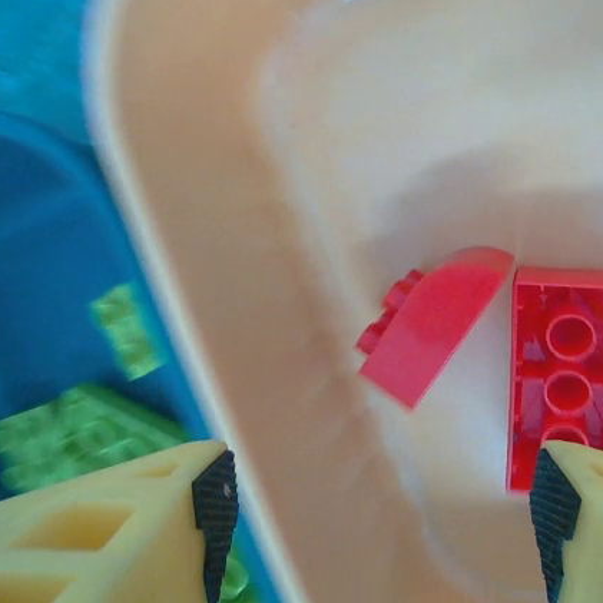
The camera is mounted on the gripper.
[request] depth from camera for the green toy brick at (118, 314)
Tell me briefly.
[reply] 19.2 cm or so.
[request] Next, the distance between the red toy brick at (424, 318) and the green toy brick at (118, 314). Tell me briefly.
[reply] Somewhere around 11.1 cm.
